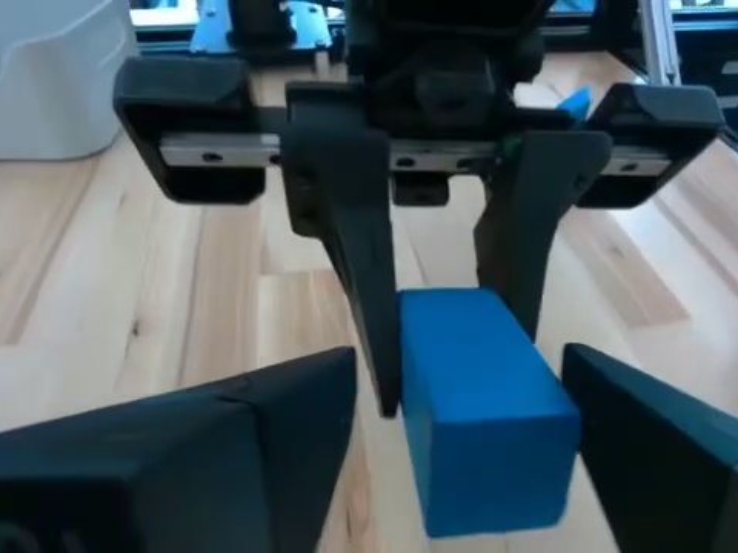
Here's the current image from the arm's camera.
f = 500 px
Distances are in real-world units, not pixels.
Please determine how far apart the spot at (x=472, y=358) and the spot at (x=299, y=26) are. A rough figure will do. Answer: 48 cm.
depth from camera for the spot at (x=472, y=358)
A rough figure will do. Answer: 11 cm.
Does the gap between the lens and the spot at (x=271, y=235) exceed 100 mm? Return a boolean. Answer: True
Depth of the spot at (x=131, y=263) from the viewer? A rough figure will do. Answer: 29 cm.
